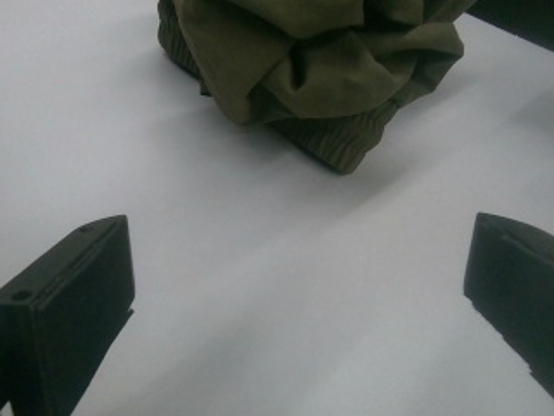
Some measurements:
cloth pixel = (315, 71)
